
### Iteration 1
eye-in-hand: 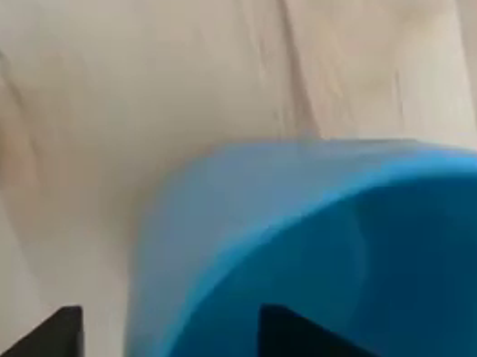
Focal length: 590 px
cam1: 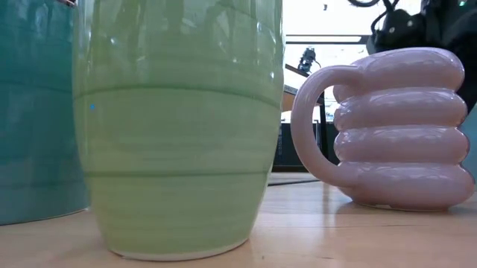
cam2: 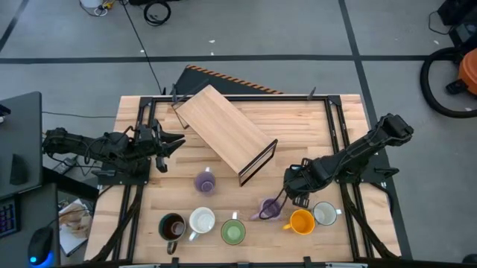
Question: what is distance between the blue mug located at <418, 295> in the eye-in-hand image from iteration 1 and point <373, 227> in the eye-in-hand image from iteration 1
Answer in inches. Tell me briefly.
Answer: Straight line: 0.9 inches.


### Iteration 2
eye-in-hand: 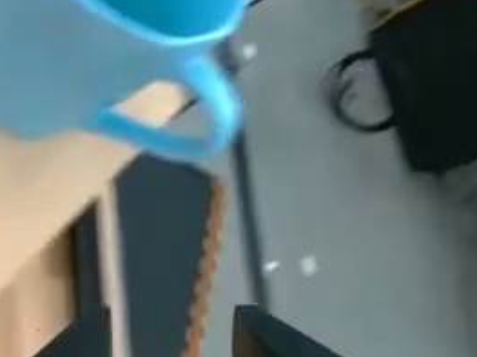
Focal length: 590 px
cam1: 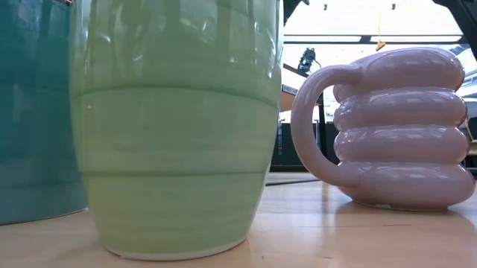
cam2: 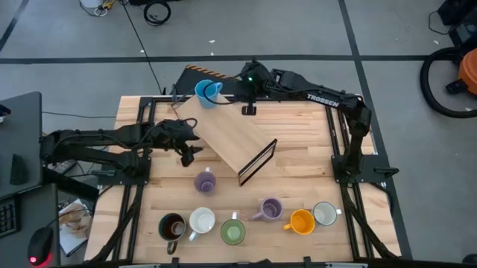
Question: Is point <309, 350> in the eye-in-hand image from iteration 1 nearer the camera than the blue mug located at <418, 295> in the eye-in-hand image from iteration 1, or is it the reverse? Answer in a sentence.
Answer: I'd say point <309, 350> in the eye-in-hand image from iteration 1.

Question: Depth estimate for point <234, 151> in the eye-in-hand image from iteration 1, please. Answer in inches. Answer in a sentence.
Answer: It's 6.0 inches away.

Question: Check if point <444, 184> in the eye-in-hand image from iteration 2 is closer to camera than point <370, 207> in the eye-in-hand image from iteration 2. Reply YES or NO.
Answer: NO.

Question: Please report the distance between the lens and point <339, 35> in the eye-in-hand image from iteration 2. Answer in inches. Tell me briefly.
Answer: Roughly 92.6 inches from the viewpoint.

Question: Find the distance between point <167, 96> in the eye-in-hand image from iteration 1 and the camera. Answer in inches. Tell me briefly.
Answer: Maybe 6.2 inches.

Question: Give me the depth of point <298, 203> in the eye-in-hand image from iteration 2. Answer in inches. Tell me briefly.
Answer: 74.0 inches from the camera.

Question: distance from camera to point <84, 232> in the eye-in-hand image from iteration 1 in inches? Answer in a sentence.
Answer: The depth is 6.2 inches.

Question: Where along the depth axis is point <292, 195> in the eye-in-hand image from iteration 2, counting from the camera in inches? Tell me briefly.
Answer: Roughly 74.0 inches from the viewpoint.

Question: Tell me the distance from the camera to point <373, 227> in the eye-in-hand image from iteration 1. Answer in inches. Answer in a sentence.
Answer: I'd estimate 6.1 inches.

